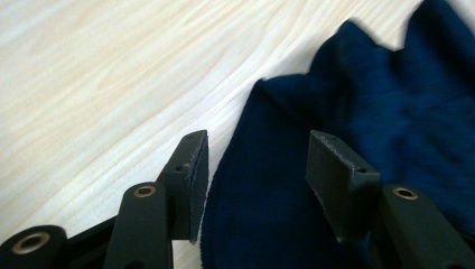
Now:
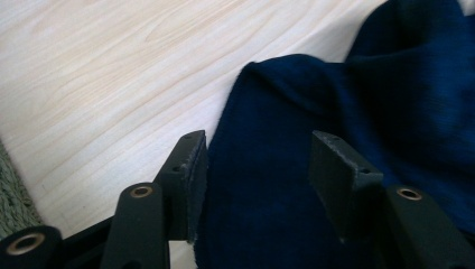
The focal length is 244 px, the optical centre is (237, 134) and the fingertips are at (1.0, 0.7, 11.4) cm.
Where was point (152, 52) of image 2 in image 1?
[107, 98]
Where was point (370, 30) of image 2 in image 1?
[319, 66]
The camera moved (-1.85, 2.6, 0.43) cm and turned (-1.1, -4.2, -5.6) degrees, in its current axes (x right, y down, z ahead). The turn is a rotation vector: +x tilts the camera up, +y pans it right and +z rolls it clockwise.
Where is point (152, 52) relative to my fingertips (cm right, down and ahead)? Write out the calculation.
In image 1: (107, 98)
Lens distortion: small
With the camera's turn undone = (107, 98) rotated by (1.1, 4.2, 5.6) degrees = (133, 83)
Disparity in y = 83 - 52 = 31 px
Pixels from centre = 83 - 134 = -51 px
Depth = (focal length * move down - pixels from centre * move ahead) / disparity = (244 * 2.6 - (-51) * 0.43) / 31 = (634.4 - (-21.93)) / 31 = 656.33 / 31 = 21.2 cm
Right of the camera = (x - centre x) * depth / focal length = (152 - 237) * 21.2 / 244 = -7.4 cm
Down from the camera = (y - centre y) * depth / focal length = (52 - 134) * 21.2 / 244 = -7.1 cm
Offset = (right, down, depth) - fingertips = (-7.4, -7.1, 21.2) - (1.0, 0.7, 11.4) = (-8.4, -7.8, 9.8) cm
If I closed now, would that point be between the fingertips? no
